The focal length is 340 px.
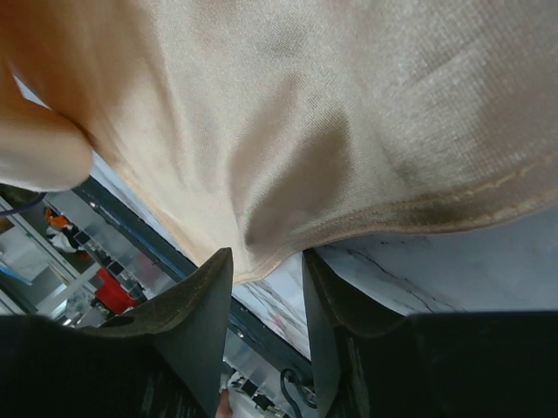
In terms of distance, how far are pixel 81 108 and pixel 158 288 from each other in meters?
0.52

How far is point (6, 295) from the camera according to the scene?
1841 mm

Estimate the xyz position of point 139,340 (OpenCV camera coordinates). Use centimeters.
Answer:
(-2.2, 2.0, 5.2)

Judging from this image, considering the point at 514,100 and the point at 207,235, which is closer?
the point at 514,100

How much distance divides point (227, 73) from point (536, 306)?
0.10 metres

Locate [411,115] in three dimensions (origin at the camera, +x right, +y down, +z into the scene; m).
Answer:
(0.027, -0.020, 0.071)

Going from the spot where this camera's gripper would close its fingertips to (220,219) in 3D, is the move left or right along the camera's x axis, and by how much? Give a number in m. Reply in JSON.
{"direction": "left", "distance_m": 0.027}

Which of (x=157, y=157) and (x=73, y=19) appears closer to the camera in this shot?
(x=73, y=19)

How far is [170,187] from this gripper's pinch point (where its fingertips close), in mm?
83

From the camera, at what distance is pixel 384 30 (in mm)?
63

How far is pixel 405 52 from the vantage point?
63mm

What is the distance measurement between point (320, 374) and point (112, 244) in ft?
2.10

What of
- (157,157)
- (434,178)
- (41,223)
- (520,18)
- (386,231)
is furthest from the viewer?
(41,223)

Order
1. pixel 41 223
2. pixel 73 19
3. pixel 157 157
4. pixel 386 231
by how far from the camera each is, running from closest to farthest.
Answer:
pixel 386 231
pixel 73 19
pixel 157 157
pixel 41 223

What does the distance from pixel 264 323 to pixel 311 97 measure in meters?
0.26

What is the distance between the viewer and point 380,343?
0.04m

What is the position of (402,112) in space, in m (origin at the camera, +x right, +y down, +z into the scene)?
(0.026, -0.021, 0.072)

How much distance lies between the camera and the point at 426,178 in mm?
80

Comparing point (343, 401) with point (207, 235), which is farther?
point (207, 235)

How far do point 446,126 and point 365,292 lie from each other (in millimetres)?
89

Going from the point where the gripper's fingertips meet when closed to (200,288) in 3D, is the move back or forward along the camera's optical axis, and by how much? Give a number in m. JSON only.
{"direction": "back", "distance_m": 0.052}

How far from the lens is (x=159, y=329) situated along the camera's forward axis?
6.6 centimetres

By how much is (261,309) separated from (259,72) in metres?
0.21

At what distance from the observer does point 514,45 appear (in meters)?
0.05

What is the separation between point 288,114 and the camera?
0.10m

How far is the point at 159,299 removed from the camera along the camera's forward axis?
90mm

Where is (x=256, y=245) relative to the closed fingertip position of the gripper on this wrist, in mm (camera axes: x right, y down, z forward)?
(-6, -3, 22)
